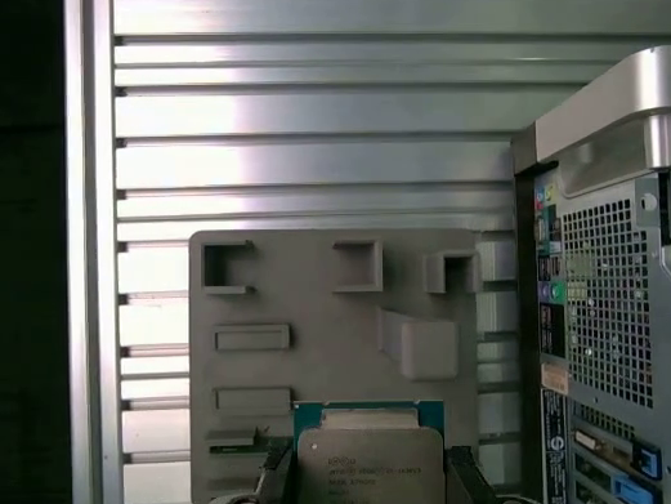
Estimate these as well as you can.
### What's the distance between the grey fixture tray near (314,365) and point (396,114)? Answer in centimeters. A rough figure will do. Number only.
20

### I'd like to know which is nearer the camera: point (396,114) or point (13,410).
point (396,114)

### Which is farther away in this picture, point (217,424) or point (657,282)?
point (217,424)

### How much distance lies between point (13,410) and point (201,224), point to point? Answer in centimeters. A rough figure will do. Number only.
108

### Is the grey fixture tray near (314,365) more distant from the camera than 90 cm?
No

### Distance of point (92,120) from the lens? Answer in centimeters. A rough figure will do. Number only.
39

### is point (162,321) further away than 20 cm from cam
Yes

